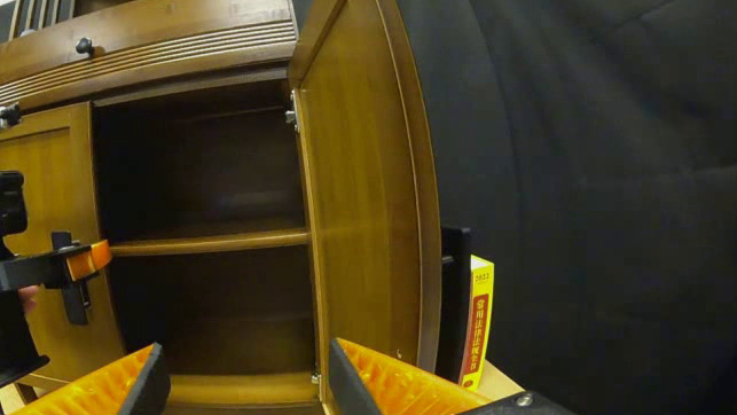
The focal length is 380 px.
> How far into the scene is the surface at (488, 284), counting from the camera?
Depth: 0.30 m.
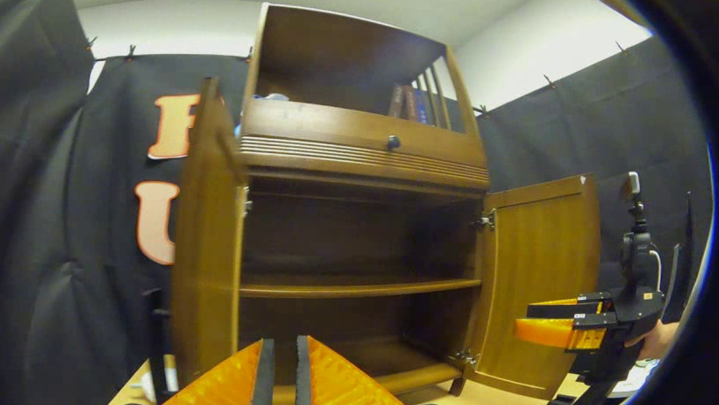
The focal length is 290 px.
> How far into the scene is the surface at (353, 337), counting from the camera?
Depth: 0.83 m.
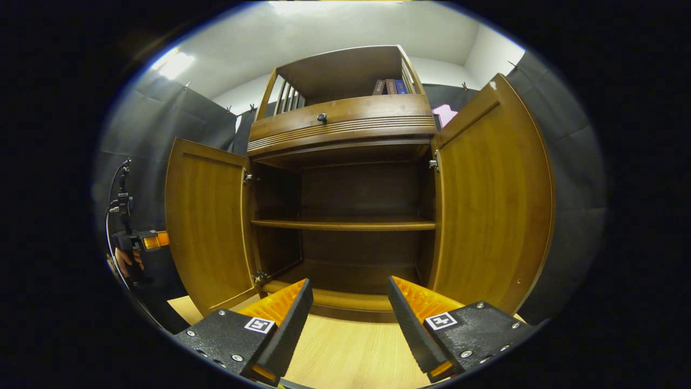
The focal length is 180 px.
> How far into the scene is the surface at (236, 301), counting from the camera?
Depth: 0.23 m.
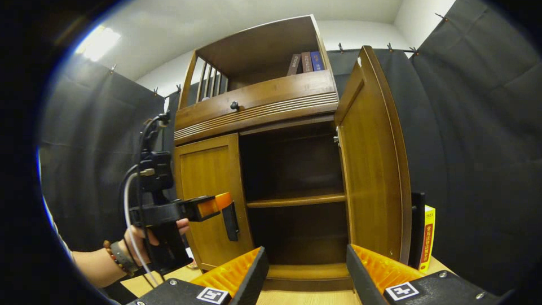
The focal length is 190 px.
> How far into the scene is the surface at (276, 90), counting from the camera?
Depth: 0.29 m.
